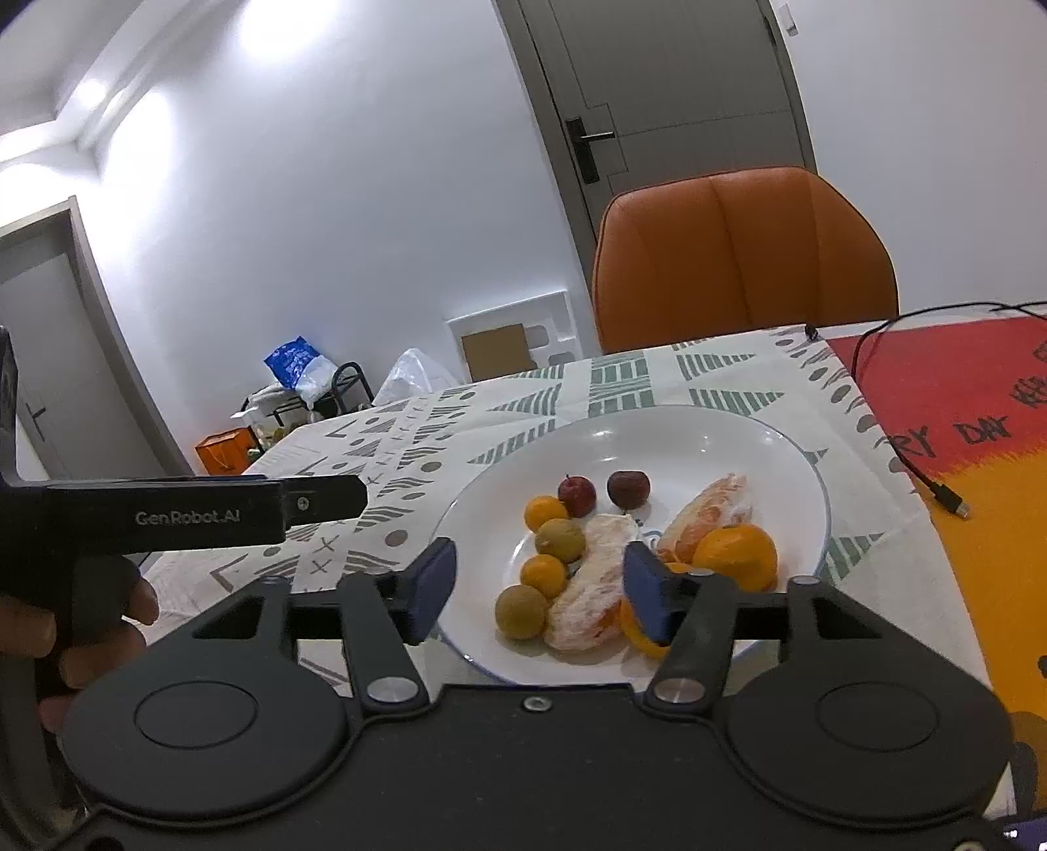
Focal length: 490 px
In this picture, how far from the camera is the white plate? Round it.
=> 29 centimetres
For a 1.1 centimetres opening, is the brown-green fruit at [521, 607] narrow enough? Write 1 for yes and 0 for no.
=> 0
